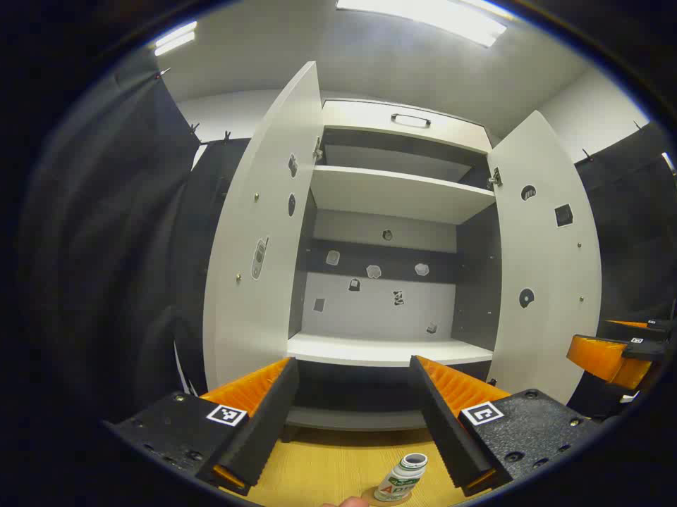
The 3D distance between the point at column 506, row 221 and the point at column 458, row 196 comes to 15.4 cm.
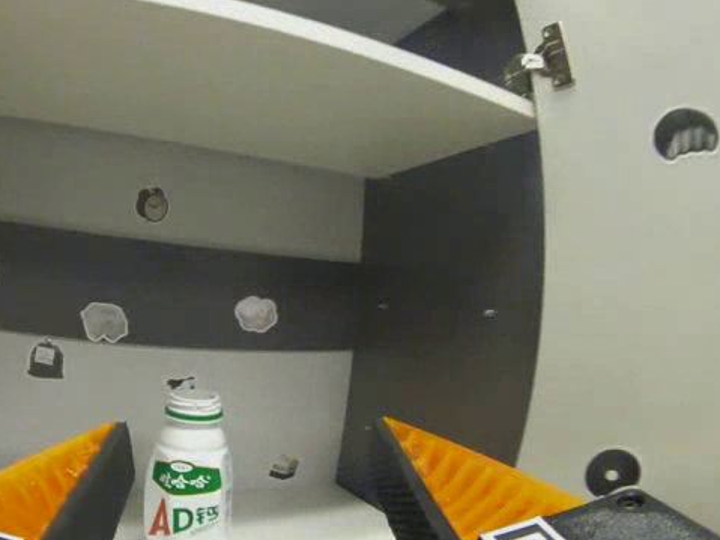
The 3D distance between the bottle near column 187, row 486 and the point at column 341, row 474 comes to 34.2 cm.
